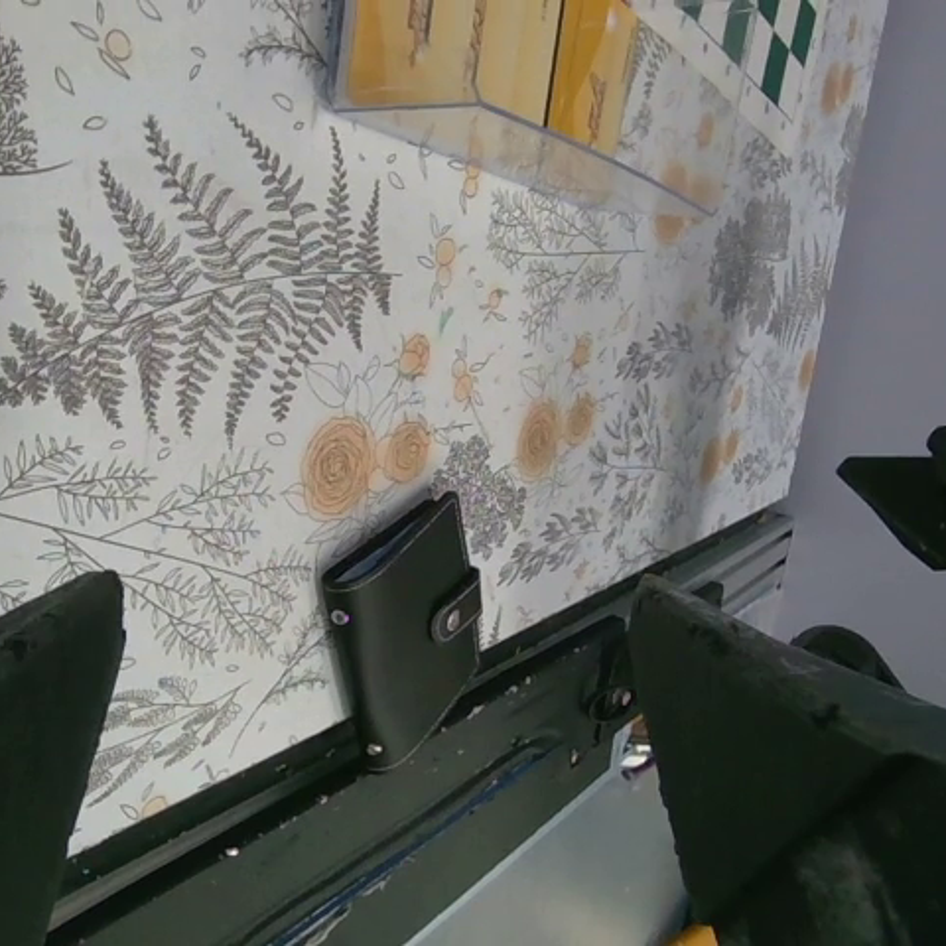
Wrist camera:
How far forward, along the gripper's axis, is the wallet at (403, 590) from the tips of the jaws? Estimated 0.107 m.
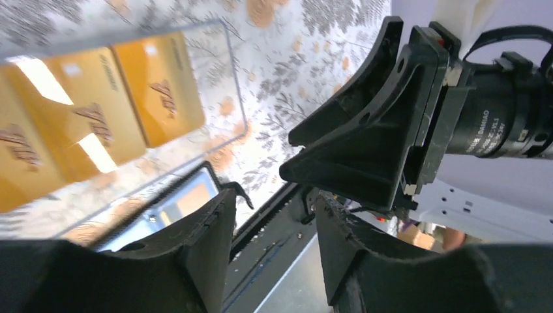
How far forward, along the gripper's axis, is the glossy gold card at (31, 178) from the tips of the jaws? Estimated 0.026 m.
